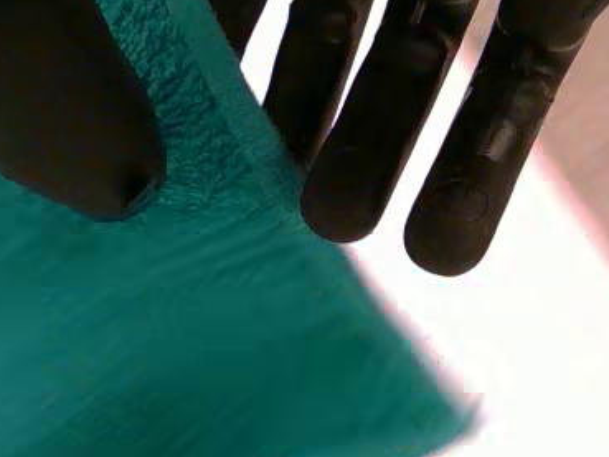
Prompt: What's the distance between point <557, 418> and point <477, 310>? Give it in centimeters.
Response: 8.5

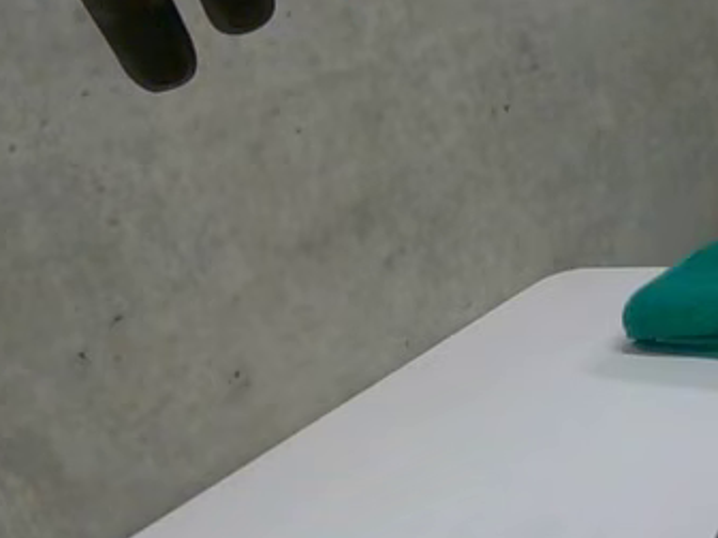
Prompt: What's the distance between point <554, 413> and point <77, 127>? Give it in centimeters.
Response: 43.7

